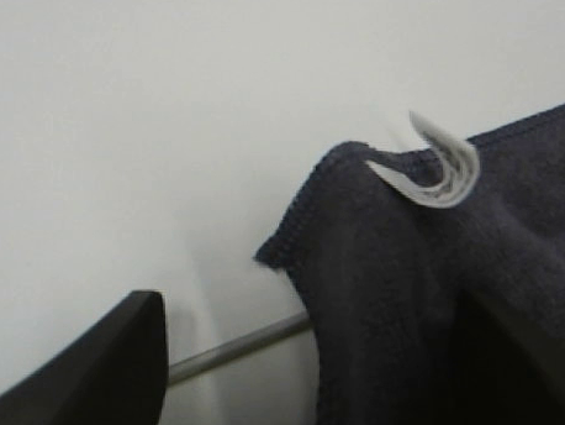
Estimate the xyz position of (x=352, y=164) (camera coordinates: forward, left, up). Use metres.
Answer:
(0.129, -0.015, 0.010)

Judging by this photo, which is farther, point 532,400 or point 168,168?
point 168,168

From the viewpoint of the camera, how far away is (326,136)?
0.549ft

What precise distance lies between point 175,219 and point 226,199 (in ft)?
0.045

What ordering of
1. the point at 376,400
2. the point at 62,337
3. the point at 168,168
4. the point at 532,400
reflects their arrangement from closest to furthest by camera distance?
the point at 532,400 → the point at 376,400 → the point at 62,337 → the point at 168,168

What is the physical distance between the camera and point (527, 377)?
0.088 m

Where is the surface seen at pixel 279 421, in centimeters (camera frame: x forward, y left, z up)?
(12.9, 0.1, -4.3)

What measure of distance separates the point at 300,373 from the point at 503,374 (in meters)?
0.050

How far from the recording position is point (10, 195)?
0.554 ft

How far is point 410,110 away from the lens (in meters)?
0.168

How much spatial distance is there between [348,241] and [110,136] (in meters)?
0.085

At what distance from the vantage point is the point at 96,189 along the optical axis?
167 mm

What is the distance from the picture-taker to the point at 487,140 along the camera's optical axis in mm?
159

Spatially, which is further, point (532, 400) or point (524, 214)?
point (524, 214)

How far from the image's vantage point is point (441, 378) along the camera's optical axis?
12.3 cm

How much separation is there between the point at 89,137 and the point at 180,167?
3.1 cm

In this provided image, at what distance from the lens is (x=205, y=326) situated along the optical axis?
0.462 ft

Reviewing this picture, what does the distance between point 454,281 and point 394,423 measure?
3.4 centimetres

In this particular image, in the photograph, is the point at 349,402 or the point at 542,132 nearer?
the point at 349,402

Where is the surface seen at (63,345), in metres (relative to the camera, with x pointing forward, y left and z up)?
(0.143, 0.049, -0.030)

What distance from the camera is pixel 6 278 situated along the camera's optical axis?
0.154 metres

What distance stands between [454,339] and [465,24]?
10.8 centimetres

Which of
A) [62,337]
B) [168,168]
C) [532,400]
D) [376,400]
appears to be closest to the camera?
[532,400]
